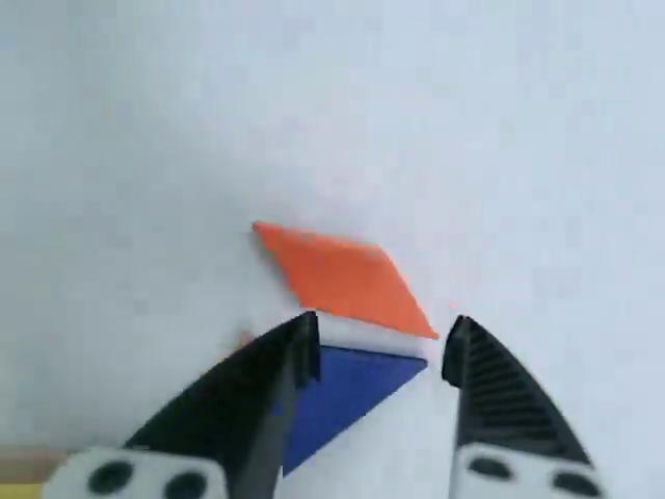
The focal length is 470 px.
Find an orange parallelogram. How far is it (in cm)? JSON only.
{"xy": [343, 276], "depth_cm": 18.4}
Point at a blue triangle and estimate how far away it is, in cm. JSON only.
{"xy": [343, 390], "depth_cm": 18.2}
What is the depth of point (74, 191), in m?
0.187
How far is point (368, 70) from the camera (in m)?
0.178
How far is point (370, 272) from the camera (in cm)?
18.4
